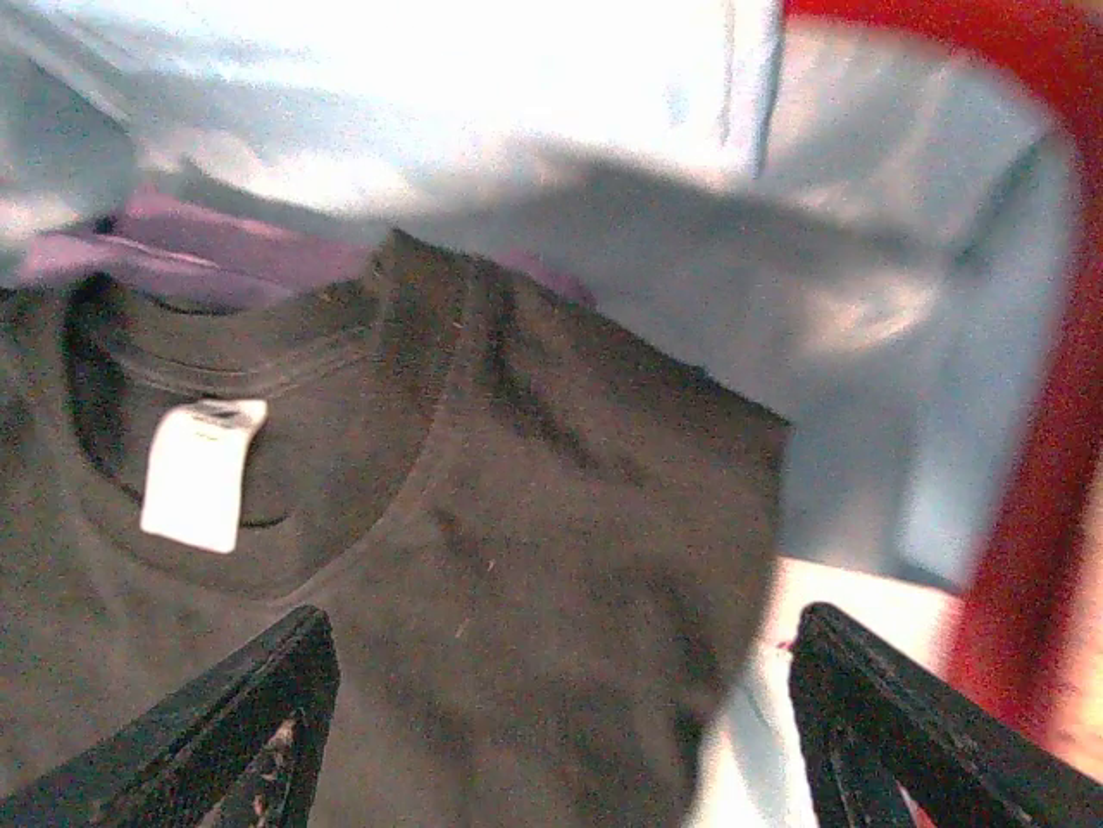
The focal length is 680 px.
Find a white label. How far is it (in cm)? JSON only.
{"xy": [202, 475], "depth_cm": 20.4}
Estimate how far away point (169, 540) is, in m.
0.211
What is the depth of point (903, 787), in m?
0.066
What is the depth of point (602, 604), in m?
0.165
